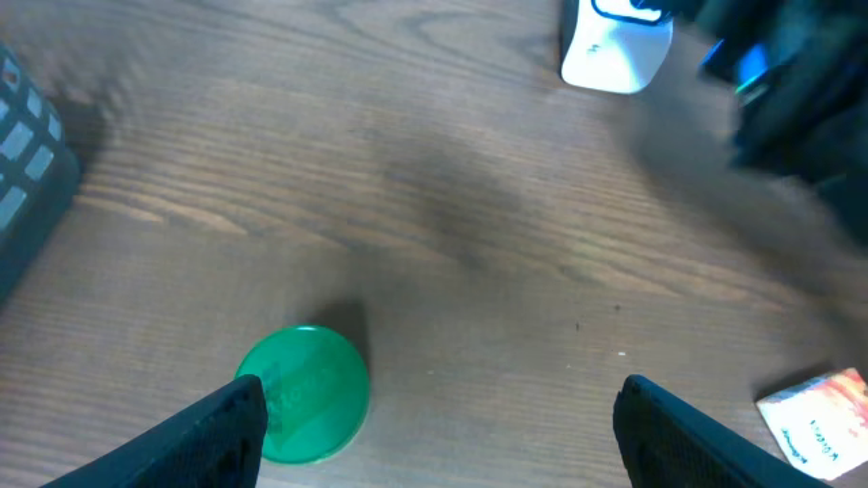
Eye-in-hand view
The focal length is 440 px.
> From the jaws, how far left or right is the green disc?
left 6.3 centimetres
> Tool tip moves 16 centimetres along its heading. Still short of the green disc afterwards?
no
